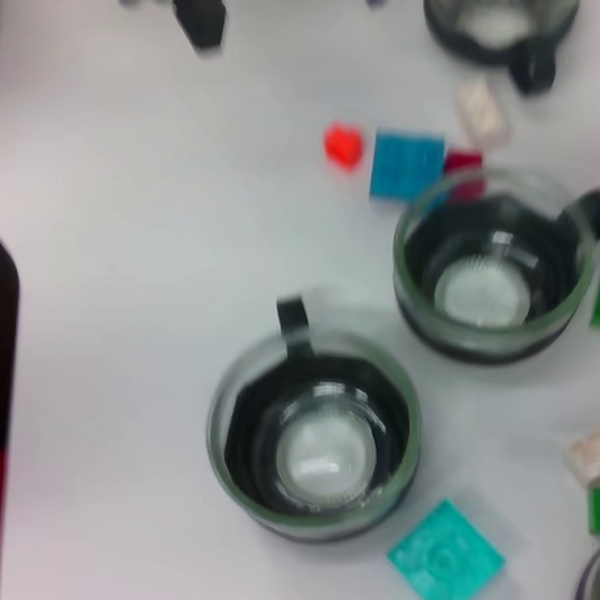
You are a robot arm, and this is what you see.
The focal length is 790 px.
Prompt: For grasp planning: is the width of the blue block seen at x=445, y=558 less than 2 cm? Answer yes or no.
Response: no

Prompt: In which horizontal direction must the blue block seen at x=445, y=558 be translated to be centred in the frame?
Response: left

